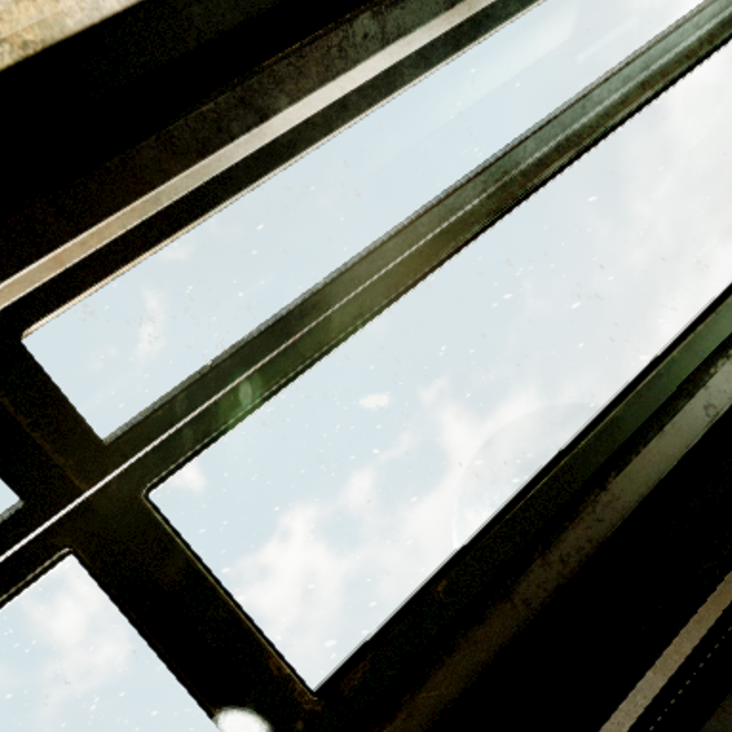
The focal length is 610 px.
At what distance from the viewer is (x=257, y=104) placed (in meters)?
1.31

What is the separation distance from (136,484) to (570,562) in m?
1.06

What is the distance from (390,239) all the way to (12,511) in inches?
43.0

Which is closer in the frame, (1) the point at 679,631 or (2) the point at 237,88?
(2) the point at 237,88

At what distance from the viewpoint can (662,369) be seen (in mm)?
1765

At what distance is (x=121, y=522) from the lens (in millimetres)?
1272

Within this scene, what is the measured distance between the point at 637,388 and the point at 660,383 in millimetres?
77

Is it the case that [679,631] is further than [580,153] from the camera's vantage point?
No

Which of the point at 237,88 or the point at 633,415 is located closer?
the point at 237,88

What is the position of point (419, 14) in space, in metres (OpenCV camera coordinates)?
(0.11, -0.77, 1.51)

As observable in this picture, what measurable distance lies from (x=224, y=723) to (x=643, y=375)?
4.57ft

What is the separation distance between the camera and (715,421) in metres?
1.75

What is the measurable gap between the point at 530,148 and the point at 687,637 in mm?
1386

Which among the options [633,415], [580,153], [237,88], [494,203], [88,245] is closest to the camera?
[88,245]

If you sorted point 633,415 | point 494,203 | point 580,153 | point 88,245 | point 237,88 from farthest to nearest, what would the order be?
1. point 580,153
2. point 494,203
3. point 633,415
4. point 237,88
5. point 88,245

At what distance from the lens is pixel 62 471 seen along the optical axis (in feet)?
4.02

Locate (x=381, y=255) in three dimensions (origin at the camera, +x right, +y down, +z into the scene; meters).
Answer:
(0.03, -0.27, 1.63)

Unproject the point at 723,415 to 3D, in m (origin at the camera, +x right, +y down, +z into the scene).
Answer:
(0.99, 0.15, 1.76)

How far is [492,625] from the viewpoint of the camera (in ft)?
4.57

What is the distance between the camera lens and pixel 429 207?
1693mm

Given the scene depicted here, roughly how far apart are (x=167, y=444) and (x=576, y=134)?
150 cm

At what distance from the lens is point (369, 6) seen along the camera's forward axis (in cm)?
142

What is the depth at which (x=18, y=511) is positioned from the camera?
3.90ft
